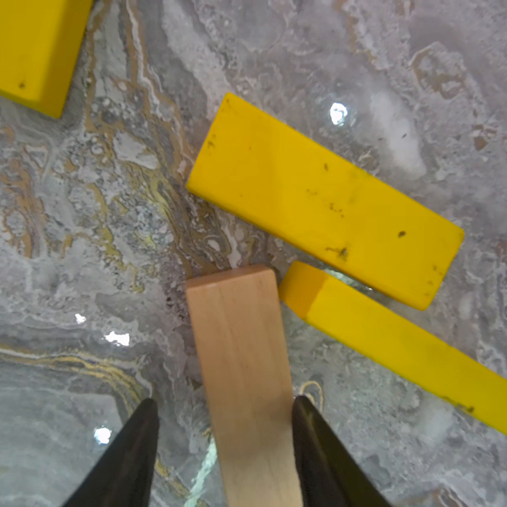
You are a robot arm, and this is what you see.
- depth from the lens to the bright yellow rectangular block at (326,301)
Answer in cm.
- around 7.8 centimeters
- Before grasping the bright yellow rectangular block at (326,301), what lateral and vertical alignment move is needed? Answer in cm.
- 2.7 centimeters right, 4.1 centimeters up
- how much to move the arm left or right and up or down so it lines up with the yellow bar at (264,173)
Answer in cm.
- 1.2 centimeters right, 6.8 centimeters up
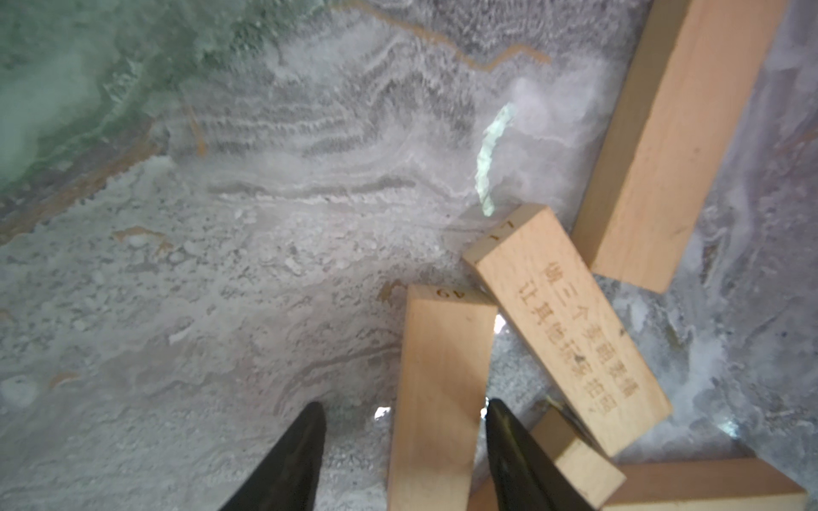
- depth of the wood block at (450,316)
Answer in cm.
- around 7.9 centimeters
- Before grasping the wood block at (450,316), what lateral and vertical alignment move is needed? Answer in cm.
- 1.2 centimeters right, 3.8 centimeters up
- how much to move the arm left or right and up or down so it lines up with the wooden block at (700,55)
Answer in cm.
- 7.3 centimeters right, 9.6 centimeters up
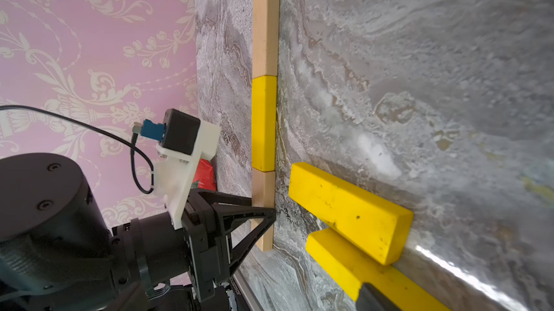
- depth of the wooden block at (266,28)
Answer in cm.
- around 20.4 centimeters
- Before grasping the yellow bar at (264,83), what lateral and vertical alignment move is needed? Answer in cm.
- 1.4 centimeters right, 6.5 centimeters up
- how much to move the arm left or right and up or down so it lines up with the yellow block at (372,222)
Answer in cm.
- 7.0 centimeters right, 0.9 centimeters up
